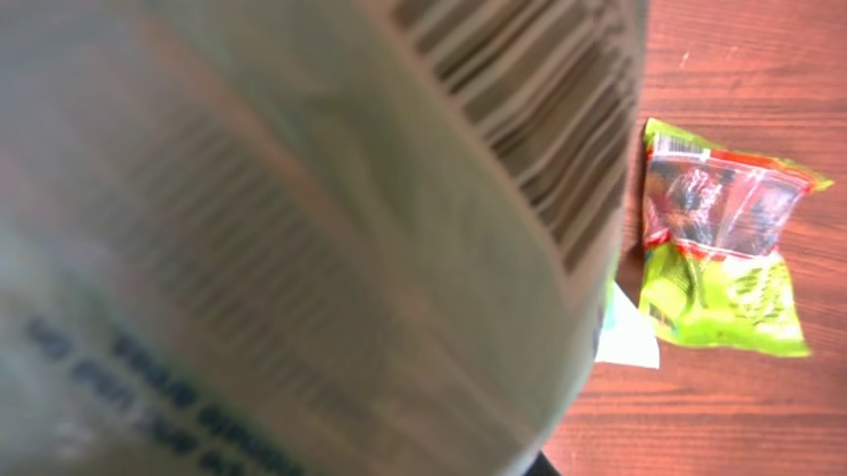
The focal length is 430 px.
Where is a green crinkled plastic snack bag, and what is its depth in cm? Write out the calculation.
Location: (724, 193)
Edge pixels: (713, 345), (739, 153)
Span in pixels = √((739 - 713)² + (345 - 153)²) = 194 px
Actual span ≈ 15.1 cm
Depth = focal length × actual span / span in pixels = 430 × 15.1 / 194 = 33.5 cm
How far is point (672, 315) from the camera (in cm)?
32.2
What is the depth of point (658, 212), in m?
0.335
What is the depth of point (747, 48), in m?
0.343
